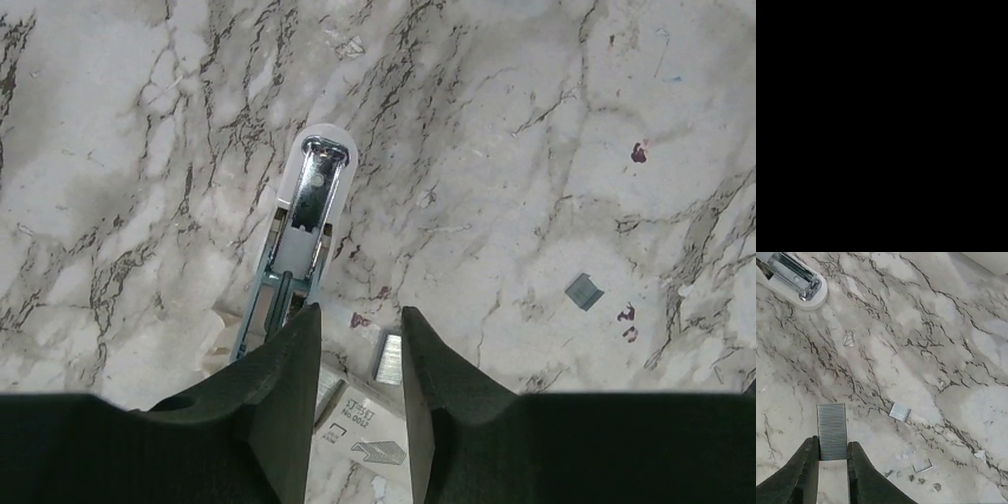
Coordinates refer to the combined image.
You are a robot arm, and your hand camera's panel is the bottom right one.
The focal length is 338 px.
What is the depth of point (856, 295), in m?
0.24
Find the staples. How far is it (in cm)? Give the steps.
Location: (830, 429)
Edge pixels: (830, 403), (833, 460)
Span in pixels = √((833 − 830)² + (460 − 403)²) = 57 px
Physical span ≈ 2.5 cm
Depth = focal length × physical span / span in pixels = 338 × 2.5 / 57 = 14.8 cm
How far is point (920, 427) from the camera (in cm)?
23.7
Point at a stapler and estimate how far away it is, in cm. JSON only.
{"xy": [778, 269], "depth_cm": 22.8}
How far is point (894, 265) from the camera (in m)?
0.24
